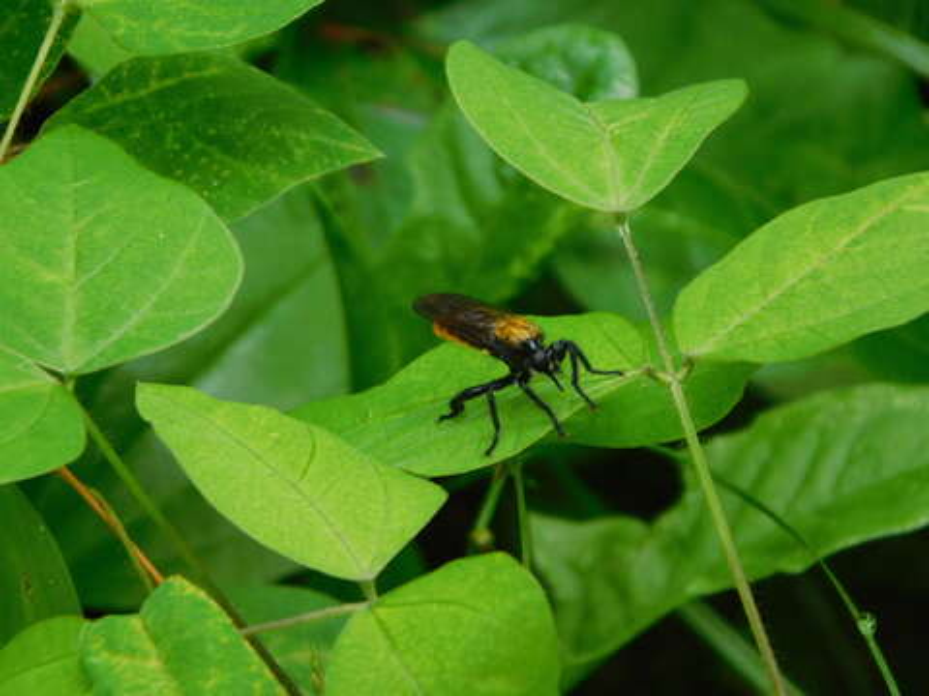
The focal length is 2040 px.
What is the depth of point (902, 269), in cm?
20.1
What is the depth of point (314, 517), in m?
0.190
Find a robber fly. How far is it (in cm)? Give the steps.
Location: (504, 348)
Opposite edges: (415, 302), (595, 406)
Span in pixels = sqrt((595 - 415)**2 + (406 - 302)**2) = 208 px
Physical span ~ 2.2 cm
Distance from the camera = focal length * physical span / span in pixels = 2040 * 2.2 / 208 = 21.6 cm
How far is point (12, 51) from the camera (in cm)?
23.3
